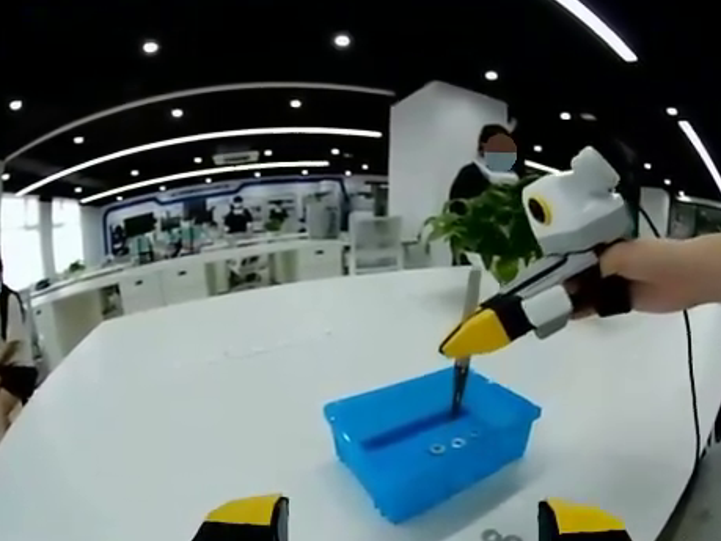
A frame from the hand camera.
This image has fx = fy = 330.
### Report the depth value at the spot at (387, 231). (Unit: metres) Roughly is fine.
around 3.1 metres

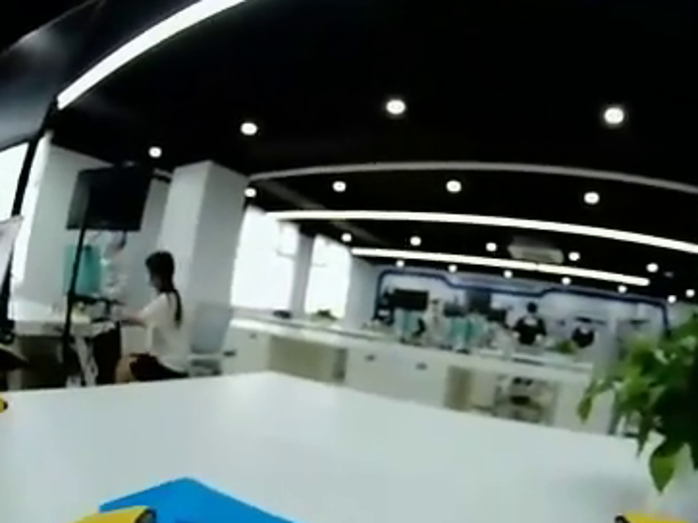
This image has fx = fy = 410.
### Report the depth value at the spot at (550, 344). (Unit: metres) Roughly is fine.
around 4.3 metres

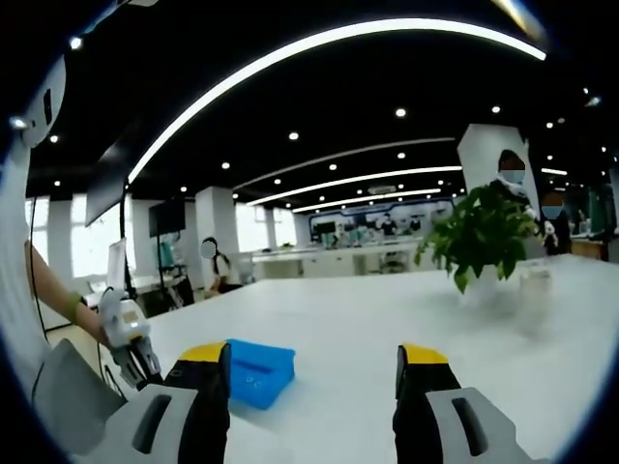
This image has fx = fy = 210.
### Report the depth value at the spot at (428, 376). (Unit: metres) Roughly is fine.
around 0.1 metres

